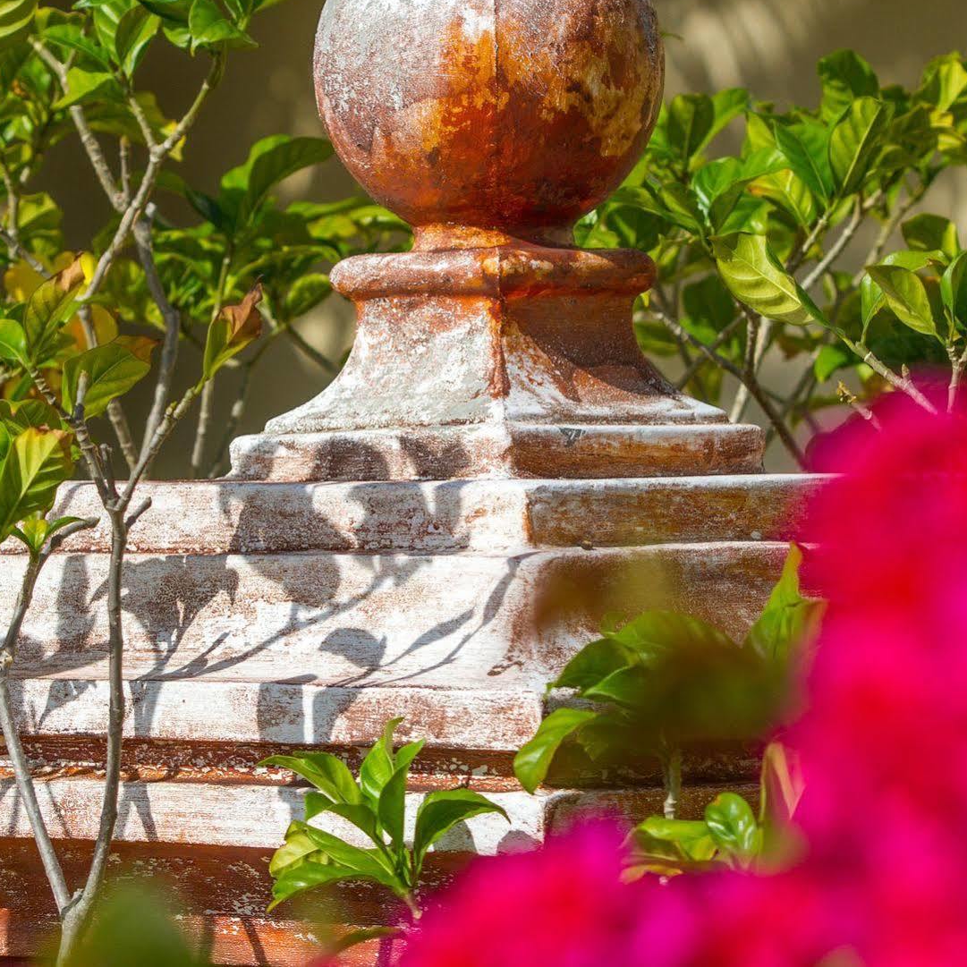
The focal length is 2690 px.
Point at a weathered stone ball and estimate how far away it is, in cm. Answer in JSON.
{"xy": [488, 69], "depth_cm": 134.2}
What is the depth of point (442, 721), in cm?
118.3
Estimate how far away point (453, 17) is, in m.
1.35
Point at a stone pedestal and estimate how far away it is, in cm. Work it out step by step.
Location: (361, 486)
Endpoints: (25, 951), (655, 35)
Apparent size = sqrt((655 - 25)^2 + (951 - 35)^2) = 1112 px
True size: about 54.8 cm
Distance = focal length * true size / apparent size = 2690 * 54.8 / 1112 = 132.6 cm
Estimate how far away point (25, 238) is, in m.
1.81
